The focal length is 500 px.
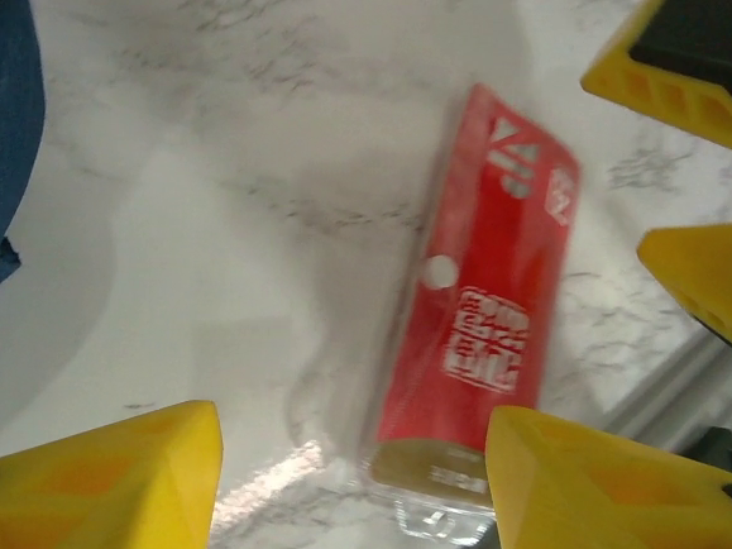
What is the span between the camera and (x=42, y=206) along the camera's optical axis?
0.131 m

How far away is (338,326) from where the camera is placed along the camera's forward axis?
17.3 cm

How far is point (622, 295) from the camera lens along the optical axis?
256 mm

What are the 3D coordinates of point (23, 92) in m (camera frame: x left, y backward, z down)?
(0.075, -0.105, -0.040)

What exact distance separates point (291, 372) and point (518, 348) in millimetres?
95

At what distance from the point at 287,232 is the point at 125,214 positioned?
5.0cm

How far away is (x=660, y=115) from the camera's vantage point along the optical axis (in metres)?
0.128

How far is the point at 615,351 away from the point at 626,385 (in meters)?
0.019

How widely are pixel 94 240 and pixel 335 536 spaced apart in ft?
0.399

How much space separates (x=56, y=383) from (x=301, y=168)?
0.099 meters

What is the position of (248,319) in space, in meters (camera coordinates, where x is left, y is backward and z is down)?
(0.038, -0.157, 0.014)

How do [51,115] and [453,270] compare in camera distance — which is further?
[453,270]

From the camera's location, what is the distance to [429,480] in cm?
17.5

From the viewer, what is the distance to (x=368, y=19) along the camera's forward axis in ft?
0.629

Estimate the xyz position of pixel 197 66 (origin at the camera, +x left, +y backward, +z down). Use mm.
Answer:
(54, -156, -67)

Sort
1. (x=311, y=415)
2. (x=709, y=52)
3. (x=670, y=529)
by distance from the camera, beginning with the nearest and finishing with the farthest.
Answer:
(x=670, y=529)
(x=709, y=52)
(x=311, y=415)

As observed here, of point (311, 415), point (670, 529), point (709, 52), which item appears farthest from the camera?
point (311, 415)

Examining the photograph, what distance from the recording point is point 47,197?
13.2 centimetres

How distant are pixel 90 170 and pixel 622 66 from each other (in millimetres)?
146

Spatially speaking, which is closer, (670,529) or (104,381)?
(670,529)

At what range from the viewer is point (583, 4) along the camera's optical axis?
0.263 m

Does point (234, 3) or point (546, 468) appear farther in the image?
point (234, 3)

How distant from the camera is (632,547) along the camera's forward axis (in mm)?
54
